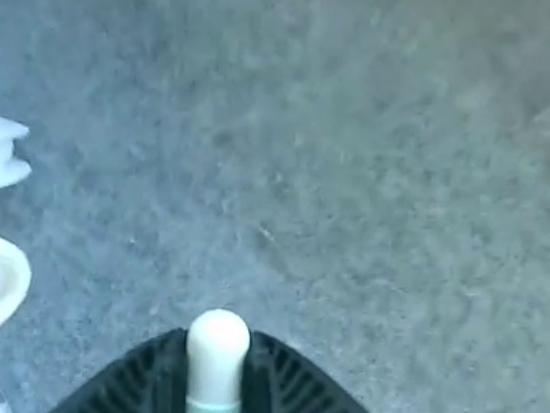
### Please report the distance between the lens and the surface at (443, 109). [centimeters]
Approximately 28.4 cm.

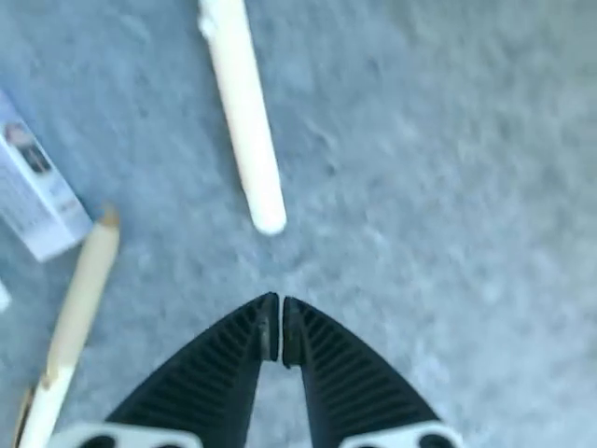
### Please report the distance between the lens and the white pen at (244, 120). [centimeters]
Approximately 12.7 cm.

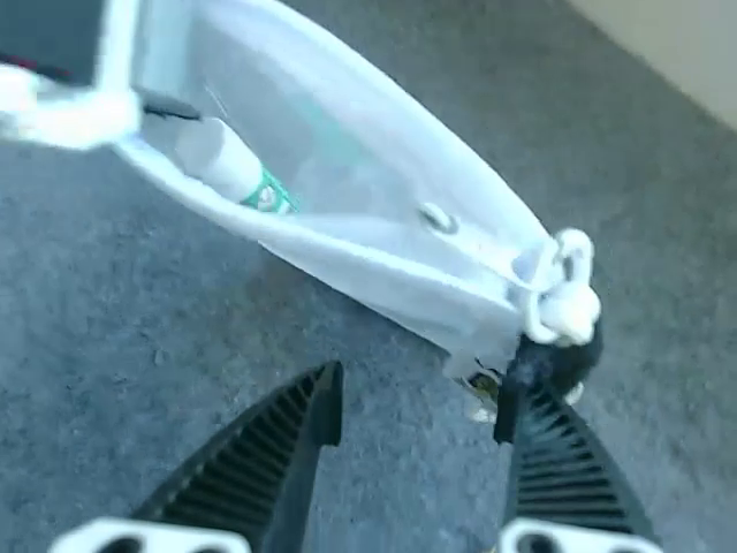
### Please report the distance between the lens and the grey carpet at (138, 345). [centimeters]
Approximately 28.2 cm.

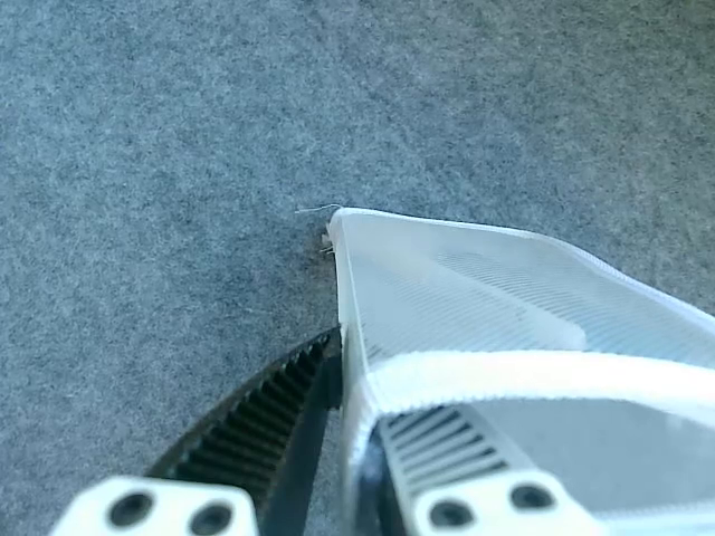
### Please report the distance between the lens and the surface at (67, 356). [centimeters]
Approximately 27.4 cm.

